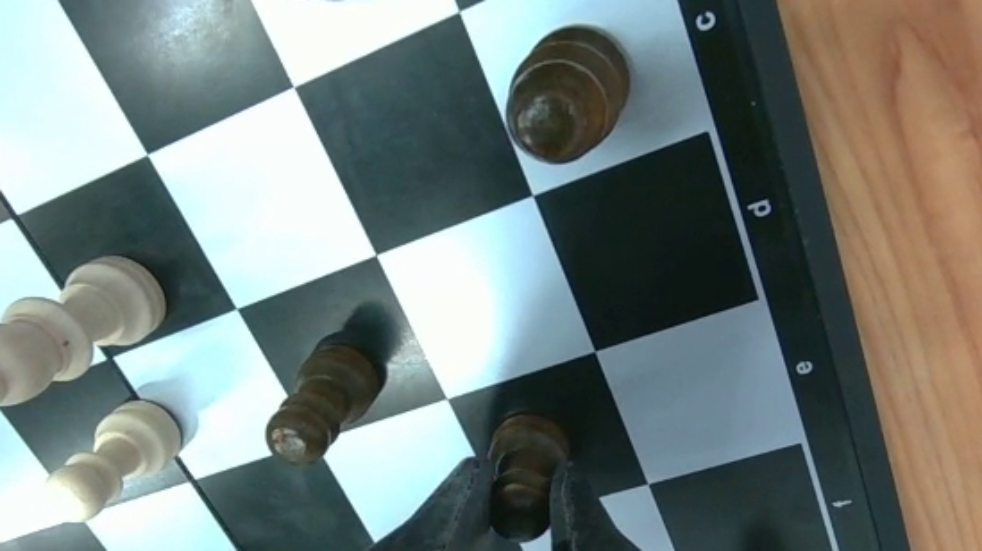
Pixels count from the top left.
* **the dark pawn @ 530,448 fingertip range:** 7 mm
